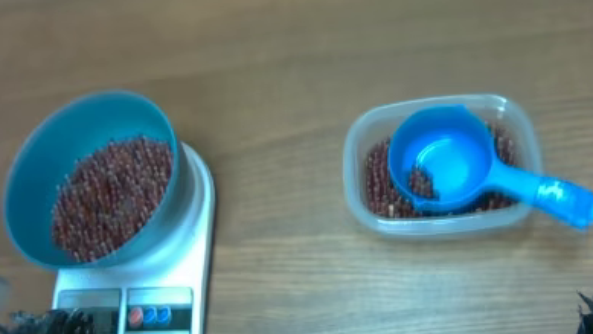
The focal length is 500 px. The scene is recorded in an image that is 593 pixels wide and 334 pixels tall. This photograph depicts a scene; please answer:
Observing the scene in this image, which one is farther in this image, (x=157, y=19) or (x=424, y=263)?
(x=157, y=19)

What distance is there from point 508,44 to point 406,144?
0.181 metres

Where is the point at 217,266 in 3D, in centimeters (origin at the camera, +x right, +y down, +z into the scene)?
(-7.6, 9.7, 49.3)

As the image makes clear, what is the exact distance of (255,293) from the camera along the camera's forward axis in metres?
0.473

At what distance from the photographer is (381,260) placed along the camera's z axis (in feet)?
1.490

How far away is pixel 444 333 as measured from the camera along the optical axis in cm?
41.5

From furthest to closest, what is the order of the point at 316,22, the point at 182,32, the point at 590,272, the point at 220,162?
the point at 182,32
the point at 316,22
the point at 220,162
the point at 590,272

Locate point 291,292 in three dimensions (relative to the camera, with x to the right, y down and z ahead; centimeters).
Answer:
(-0.3, 11.6, 46.4)

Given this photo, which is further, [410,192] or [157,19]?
[157,19]

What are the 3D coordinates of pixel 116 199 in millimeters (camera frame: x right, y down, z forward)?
(-170, 30, 487)

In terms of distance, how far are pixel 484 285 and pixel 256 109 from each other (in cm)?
29.9

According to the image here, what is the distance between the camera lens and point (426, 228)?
38.6 cm

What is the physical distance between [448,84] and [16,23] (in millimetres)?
603

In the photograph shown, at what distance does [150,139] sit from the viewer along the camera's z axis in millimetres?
511

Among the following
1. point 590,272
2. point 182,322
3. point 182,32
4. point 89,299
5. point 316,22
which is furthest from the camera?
point 182,32

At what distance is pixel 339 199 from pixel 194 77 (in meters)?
0.240

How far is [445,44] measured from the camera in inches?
20.80

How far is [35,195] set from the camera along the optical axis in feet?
1.590

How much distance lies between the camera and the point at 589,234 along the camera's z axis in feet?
1.362

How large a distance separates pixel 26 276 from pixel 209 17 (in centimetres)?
36.1

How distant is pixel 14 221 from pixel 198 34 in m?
0.301

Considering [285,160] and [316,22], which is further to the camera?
[316,22]

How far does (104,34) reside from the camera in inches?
26.21
